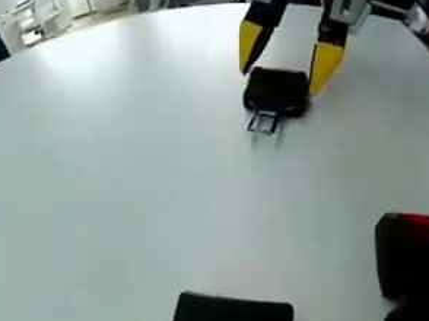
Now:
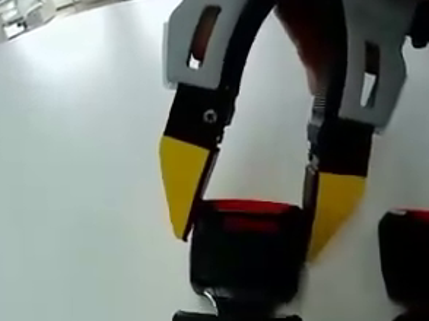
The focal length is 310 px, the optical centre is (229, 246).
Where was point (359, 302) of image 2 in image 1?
[355, 298]
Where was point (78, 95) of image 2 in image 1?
[96, 102]
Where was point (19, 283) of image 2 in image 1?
[35, 272]
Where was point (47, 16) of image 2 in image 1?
[64, 25]
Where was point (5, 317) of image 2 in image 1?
[19, 303]
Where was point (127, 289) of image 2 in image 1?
[137, 280]
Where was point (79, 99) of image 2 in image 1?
[97, 106]
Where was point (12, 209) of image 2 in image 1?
[31, 204]
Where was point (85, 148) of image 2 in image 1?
[102, 150]
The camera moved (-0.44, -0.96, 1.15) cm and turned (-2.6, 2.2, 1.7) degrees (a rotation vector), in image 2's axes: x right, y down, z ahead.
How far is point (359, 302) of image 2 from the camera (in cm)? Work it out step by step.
In image 1: (355, 298)
Lens distortion: too large to triangulate
Depth ≈ 14.5 cm
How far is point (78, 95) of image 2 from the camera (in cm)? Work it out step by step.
In image 1: (96, 102)
Lens distortion: too large to triangulate
Depth ≈ 24.9 cm
